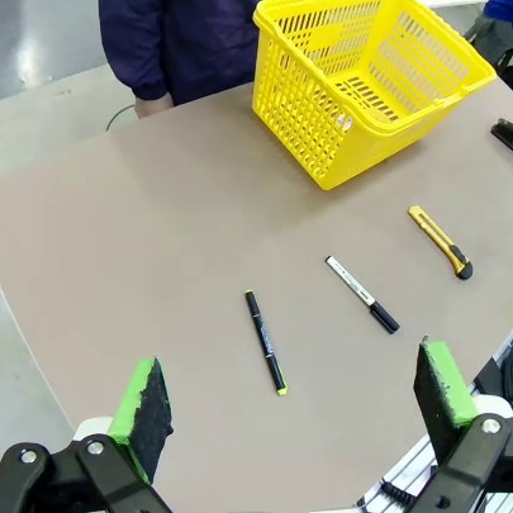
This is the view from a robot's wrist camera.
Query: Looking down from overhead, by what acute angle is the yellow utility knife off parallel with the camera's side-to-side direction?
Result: roughly 55°
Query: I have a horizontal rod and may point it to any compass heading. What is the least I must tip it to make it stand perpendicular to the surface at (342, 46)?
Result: roughly 7°
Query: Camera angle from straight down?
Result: roughly 30°
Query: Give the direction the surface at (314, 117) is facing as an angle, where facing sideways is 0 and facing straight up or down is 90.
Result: roughly 9°
